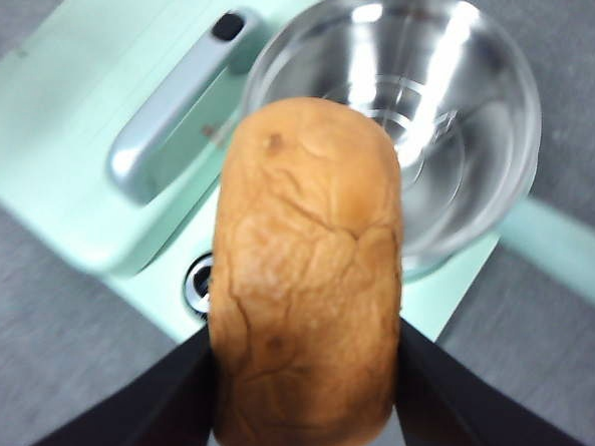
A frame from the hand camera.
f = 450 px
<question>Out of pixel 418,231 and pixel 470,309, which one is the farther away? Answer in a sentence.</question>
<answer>I'd go with pixel 470,309.</answer>
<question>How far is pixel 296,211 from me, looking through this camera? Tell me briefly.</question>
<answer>About 9.1 centimeters.</answer>
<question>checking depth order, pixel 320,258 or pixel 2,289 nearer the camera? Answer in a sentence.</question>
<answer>Pixel 320,258 is nearer the lens.</answer>
